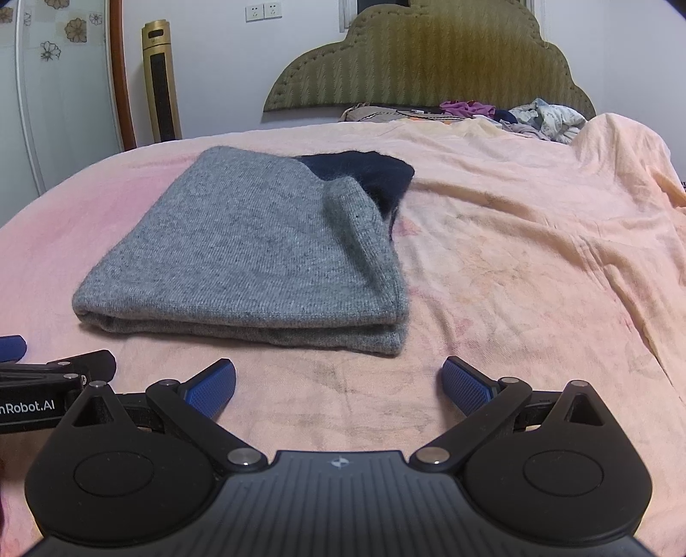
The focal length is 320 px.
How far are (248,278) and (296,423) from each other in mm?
85

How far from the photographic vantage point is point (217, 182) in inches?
9.32

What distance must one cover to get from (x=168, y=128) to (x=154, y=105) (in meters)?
0.132

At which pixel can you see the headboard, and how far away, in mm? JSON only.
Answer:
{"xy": [429, 60], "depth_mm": 1242}

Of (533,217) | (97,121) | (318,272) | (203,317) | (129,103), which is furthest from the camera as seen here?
(129,103)

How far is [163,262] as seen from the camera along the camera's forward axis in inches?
7.21

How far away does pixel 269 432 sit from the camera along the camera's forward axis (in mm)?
123

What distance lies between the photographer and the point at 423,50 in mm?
1210

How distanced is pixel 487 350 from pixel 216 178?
23.3 centimetres

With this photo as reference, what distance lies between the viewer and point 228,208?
0.221 m

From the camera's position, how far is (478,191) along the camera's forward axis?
10.82 inches

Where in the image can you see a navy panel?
(365, 172)

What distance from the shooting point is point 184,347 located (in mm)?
162

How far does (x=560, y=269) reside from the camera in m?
0.197

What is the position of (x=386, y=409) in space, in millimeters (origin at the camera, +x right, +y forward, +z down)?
(21, 131, 53)

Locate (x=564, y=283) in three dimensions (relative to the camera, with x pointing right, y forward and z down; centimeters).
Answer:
(16.0, 18.5, -0.3)

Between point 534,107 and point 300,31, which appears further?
point 534,107

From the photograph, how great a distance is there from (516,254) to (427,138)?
38.9 cm

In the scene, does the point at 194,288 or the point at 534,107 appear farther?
the point at 534,107
